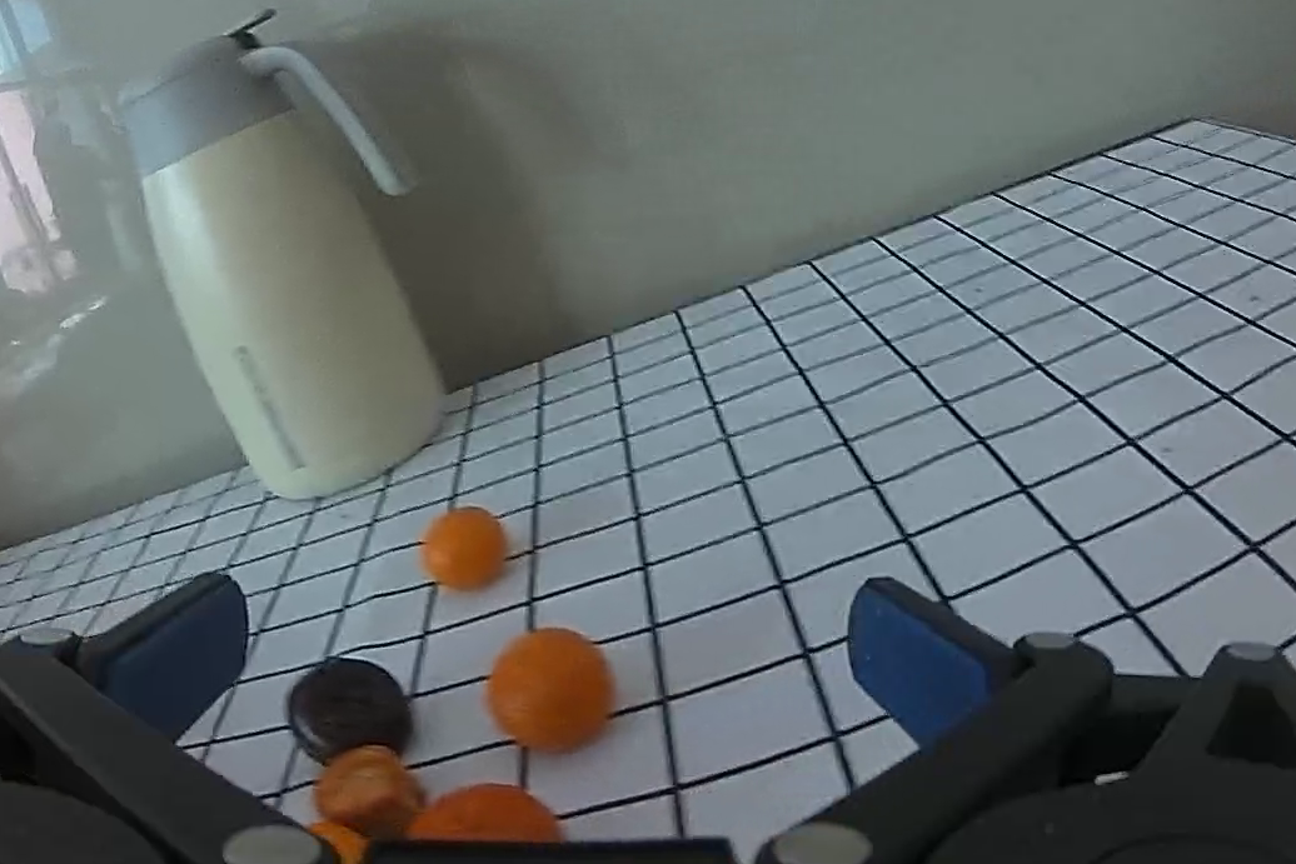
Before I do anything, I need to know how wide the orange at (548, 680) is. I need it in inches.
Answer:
1.5 inches
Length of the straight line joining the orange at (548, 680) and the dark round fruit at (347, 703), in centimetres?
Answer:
7.9 centimetres
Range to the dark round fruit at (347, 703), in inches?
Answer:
11.8 inches
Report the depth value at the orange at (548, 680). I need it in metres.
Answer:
0.269 metres
